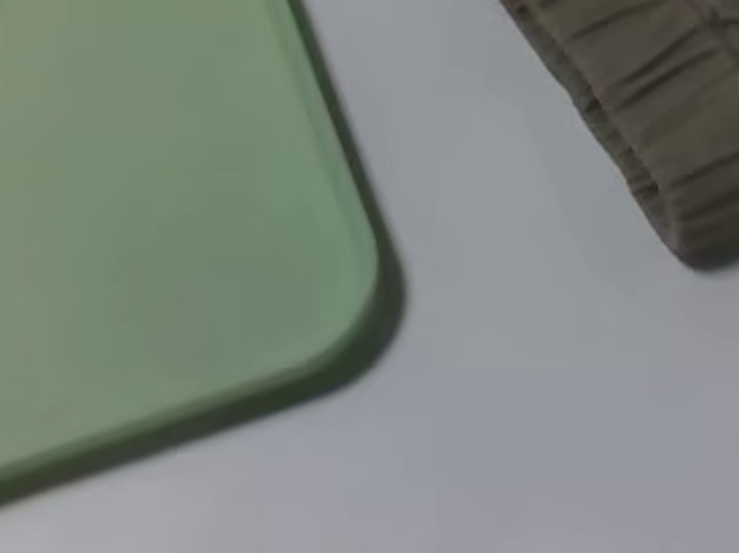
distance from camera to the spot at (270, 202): 47 centimetres.
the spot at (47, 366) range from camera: 45 centimetres.
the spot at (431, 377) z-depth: 43 centimetres.
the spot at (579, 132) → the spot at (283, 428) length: 12 centimetres.
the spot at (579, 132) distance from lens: 47 centimetres.
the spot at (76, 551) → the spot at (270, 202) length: 11 centimetres.
